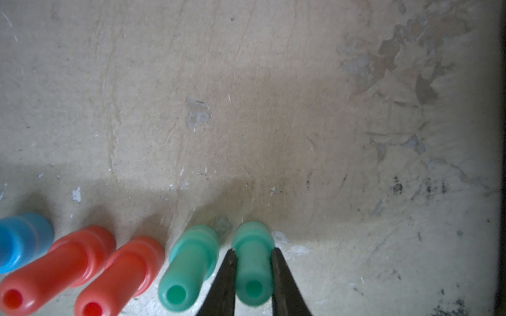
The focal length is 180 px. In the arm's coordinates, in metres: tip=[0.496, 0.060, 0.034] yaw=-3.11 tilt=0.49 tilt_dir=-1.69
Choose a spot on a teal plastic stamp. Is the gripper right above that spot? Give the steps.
Teal plastic stamp: pixel (253, 285)
Going straight down, the gripper lands at: (253, 258)
Error right in the picture ≈ -0.001 m
Error up in the picture ≈ -0.002 m
Picture right, in the arm's axes = (cos(yaw), sin(yaw)) = (cos(-3.11), sin(-3.11)) = (-1.000, -0.032)
Picture up, in the arm's axes = (-sin(yaw), cos(yaw)) = (0.032, -1.000)
Move = error right × picture right + error up × picture up = -0.001 × (-1.000, -0.032) + (-0.002) × (0.032, -1.000) = (0.001, 0.002) m
Target = tip + move = (0.496, 0.060) + (0.001, 0.002) = (0.497, 0.062) m
Length of the move = √(0.001² + 0.002²) = 0.002 m
Lined up (within 0.02 m)? 0.002 < 0.02, so yes
